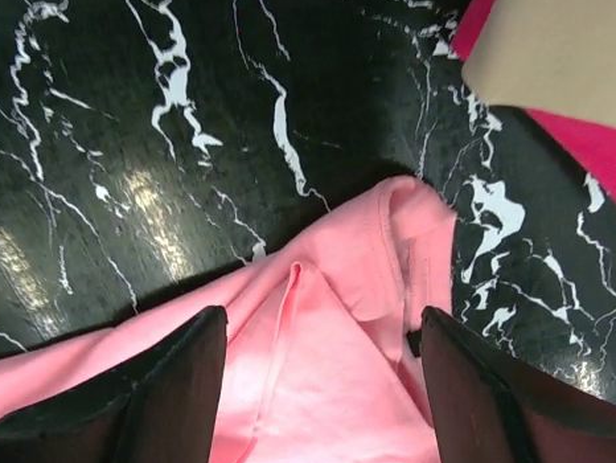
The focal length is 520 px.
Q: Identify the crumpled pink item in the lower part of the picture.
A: It is a piece of soft, folded fabric.
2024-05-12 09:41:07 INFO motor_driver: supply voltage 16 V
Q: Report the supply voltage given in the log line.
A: 16 V
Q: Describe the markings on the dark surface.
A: White, marble-like veins
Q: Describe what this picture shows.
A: A crumpled pink cloth lies on a black marble-patterned surface, with dark gripper fingers at the bottom and a beige and bright pink item in the upper right corner.
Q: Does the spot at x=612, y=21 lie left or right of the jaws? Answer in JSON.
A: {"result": "right"}
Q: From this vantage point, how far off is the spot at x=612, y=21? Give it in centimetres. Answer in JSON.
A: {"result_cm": 15.3}
